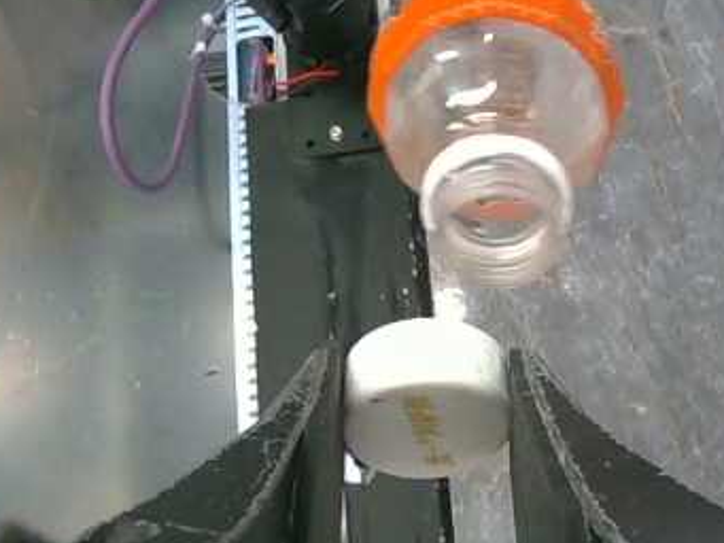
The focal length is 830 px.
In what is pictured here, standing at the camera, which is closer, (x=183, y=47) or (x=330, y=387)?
(x=330, y=387)

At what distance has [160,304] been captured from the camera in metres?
0.59

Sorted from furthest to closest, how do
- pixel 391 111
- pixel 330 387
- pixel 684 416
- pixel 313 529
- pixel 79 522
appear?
pixel 79 522 → pixel 684 416 → pixel 391 111 → pixel 330 387 → pixel 313 529

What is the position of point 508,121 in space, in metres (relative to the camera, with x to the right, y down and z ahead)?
(0.031, -0.032, 0.174)

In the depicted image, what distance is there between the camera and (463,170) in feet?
0.54

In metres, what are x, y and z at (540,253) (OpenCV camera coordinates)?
(0.039, -0.004, 0.178)

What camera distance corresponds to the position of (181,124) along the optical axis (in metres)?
0.63

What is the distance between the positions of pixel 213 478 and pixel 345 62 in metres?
0.54

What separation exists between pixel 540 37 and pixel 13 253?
1.768ft

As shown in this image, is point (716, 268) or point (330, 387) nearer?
point (330, 387)

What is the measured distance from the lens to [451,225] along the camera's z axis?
173 mm

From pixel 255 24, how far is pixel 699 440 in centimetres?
43.8

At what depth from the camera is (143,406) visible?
574mm

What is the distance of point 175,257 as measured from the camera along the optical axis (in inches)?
23.67

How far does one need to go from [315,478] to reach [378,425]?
1.86 inches

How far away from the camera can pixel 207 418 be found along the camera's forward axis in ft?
1.84

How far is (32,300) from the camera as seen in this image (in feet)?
2.02

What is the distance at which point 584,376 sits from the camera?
519 mm

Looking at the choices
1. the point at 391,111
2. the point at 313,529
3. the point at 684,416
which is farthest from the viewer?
the point at 684,416

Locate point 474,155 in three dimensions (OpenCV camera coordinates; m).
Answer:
(0.022, -0.023, 0.162)

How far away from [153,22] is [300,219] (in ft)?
0.70

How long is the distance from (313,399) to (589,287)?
443 millimetres
